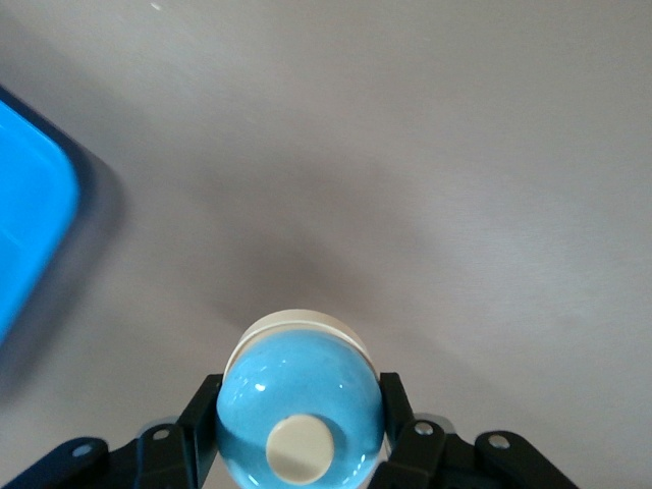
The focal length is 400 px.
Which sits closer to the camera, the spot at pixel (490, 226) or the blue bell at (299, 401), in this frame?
The blue bell at (299, 401) is closer to the camera.
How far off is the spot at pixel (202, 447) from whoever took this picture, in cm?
Roughly 12cm.
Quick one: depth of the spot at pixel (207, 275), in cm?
It's roughly 27cm from the lens.
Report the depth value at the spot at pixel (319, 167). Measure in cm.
25cm or so.
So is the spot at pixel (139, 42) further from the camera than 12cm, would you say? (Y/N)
Y
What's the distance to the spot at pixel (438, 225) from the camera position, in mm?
Estimated at 242mm.
